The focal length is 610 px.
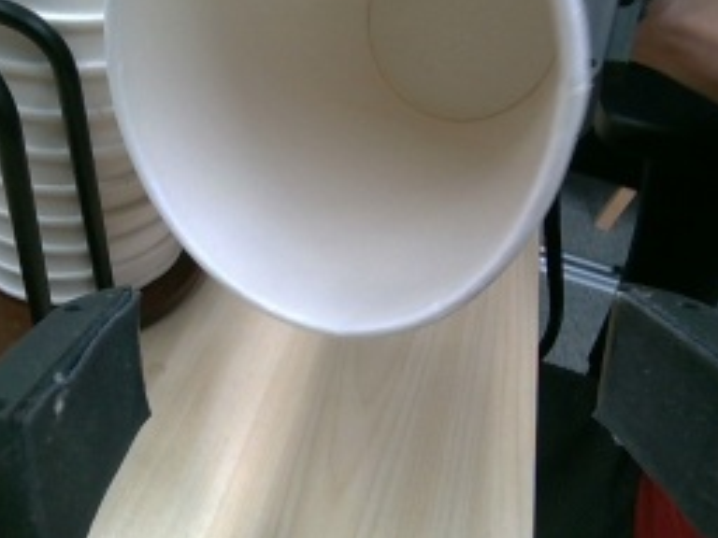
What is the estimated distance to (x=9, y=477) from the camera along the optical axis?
6.1cm

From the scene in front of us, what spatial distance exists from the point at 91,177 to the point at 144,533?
113 millimetres

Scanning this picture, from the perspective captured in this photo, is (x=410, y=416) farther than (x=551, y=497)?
No

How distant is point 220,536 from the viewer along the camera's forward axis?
0.192 m

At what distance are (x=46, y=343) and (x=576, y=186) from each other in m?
1.723

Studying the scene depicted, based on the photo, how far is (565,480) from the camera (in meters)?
0.296

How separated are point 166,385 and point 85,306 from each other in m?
0.150

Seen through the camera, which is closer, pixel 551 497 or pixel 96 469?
pixel 96 469

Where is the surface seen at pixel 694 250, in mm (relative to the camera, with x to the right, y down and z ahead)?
(230, -12, 436)

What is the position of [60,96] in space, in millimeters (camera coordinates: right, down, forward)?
(-82, -48, 162)

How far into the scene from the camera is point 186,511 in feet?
0.639

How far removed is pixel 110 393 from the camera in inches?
3.24

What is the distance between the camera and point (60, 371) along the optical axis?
0.229ft

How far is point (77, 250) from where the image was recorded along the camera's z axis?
208mm

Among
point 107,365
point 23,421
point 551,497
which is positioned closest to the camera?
point 23,421

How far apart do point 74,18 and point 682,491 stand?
16.7cm

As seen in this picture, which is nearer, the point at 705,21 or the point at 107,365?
the point at 107,365

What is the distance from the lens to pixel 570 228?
63.67 inches

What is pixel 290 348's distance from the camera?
0.254m

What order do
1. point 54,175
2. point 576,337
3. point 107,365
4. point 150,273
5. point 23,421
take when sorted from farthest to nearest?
1. point 576,337
2. point 150,273
3. point 54,175
4. point 107,365
5. point 23,421

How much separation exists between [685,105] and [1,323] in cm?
40.0

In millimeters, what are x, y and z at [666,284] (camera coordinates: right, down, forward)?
(224, 11, 462)

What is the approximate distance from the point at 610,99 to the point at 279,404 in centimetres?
29.2
